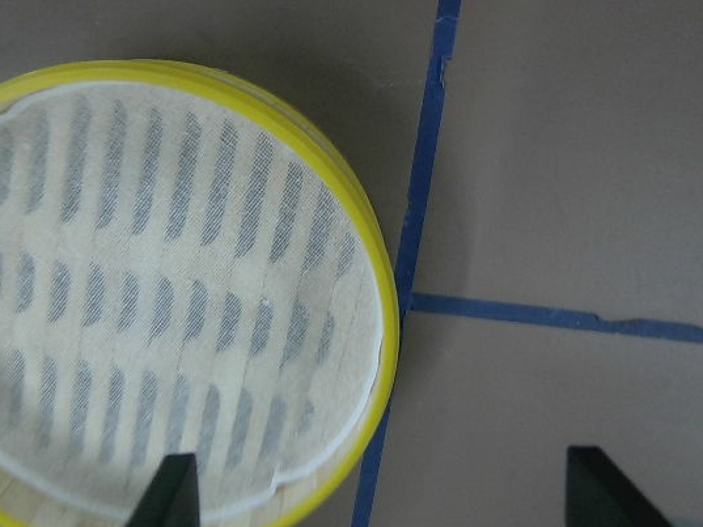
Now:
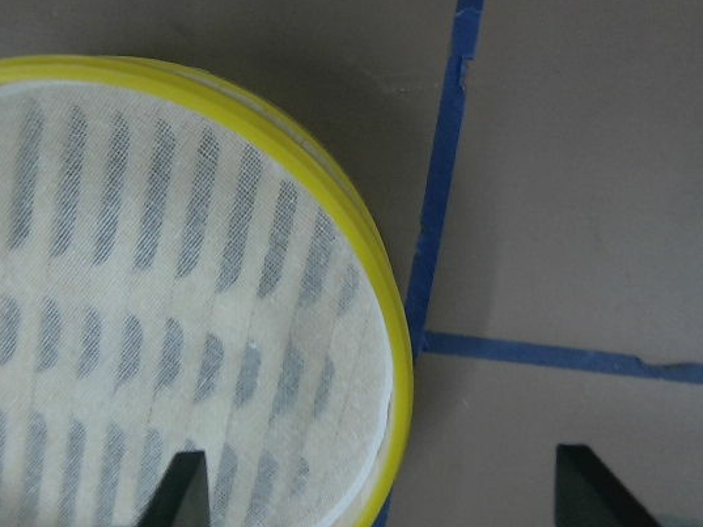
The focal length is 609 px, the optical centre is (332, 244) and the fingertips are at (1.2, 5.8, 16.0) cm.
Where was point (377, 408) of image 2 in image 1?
[370, 354]
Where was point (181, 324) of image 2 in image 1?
[205, 285]
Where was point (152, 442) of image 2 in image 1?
[181, 386]
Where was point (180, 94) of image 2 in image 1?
[206, 91]
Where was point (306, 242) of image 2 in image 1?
[311, 214]
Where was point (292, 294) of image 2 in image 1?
[299, 259]
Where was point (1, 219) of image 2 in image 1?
[55, 196]
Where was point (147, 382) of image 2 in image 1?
[176, 334]
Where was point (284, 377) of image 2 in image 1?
[292, 329]
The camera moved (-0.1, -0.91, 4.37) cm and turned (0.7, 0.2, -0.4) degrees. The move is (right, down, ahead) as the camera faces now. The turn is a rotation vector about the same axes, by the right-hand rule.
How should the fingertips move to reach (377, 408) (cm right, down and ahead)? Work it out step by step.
Same point in image 1: (370, 354)
Lens distortion: small
Corrected for the turn = (370, 354) rotated by (-0.7, -0.2, 0.4) degrees = (367, 362)
Shift in y = 362 - 408 = -46 px
Pixels from centre = 362 - 244 = 118 px
Depth = (focal length * move down - pixels from centre * move ahead) / shift = (609 * (-0.91) - 118 * 4.37) / (-46) = (-554.19 - 515.66) / (-46) = -1069.85 / (-46) = 23.3 cm
Right of the camera = (x - centre x) * depth / focal length = (377 - 332) * 23.3 / 609 = 1.7 cm
Down from the camera = (y - centre y) * depth / focal length = (408 - 244) * 23.3 / 609 = 6.3 cm
From the fingertips = (right, down, depth) - fingertips = (1.7, 6.3, 23.3) - (1.2, 5.8, 16.0) = (0.5, 0.5, 7.3) cm
If I closed now, would that point be between the fingertips? no
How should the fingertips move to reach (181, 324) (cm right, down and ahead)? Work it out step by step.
Same point in image 1: (205, 285)
Lens distortion: small
Corrected for the turn = (205, 285) rotated by (-0.7, -0.2, 0.4) degrees = (202, 292)
Shift in y = 292 - 324 = -32 px
Pixels from centre = 292 - 244 = 48 px
Depth = (focal length * move down - pixels from centre * move ahead) / shift = (609 * (-0.91) - 48 * 4.37) / (-32) = (-554.19 - 209.76) / (-32) = -763.95 / (-32) = 23.9 cm
Right of the camera = (x - centre x) * depth / focal length = (181 - 332) * 23.9 / 609 = -5.9 cm
Down from the camera = (y - centre y) * depth / focal length = (324 - 244) * 23.9 / 609 = 3.1 cm
From the fingertips = (right, down, depth) - fingertips = (-5.9, 3.1, 23.9) - (1.2, 5.8, 16.0) = (-7.1, -2.7, 7.9) cm
If I closed now, would that point be between the fingertips? no
